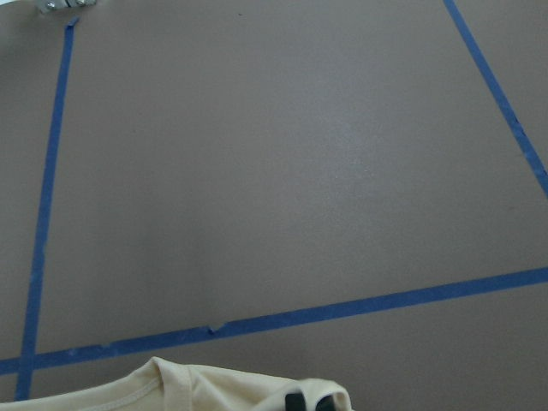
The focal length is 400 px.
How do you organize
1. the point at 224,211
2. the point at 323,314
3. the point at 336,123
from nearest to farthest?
the point at 323,314, the point at 224,211, the point at 336,123

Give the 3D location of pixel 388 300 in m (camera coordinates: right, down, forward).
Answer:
(0.078, 0.067, 0.273)

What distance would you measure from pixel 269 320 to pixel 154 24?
0.34 m

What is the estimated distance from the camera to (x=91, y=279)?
0.29m

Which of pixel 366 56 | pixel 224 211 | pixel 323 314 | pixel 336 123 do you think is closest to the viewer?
pixel 323 314

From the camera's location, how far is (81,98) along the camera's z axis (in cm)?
38.1

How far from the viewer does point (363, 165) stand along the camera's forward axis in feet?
1.07

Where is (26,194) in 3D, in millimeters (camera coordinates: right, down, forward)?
(-210, -8, 334)

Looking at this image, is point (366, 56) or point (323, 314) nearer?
point (323, 314)

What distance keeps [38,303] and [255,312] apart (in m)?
0.16

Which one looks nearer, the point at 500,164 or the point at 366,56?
the point at 500,164

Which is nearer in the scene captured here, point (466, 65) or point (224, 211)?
point (224, 211)

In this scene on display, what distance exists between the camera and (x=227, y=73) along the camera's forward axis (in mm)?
384

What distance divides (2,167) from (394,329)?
13.82 inches

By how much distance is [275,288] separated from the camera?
28.2 cm

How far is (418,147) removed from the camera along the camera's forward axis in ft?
1.08

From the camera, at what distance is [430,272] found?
0.28m

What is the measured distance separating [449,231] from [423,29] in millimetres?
219

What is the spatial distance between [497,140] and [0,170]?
427mm

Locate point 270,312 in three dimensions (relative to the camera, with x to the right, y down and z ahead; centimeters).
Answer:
(-0.3, 7.5, 27.5)

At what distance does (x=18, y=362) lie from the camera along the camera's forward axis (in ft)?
0.89

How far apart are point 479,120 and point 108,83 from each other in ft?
1.13

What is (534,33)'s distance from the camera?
1.248 ft
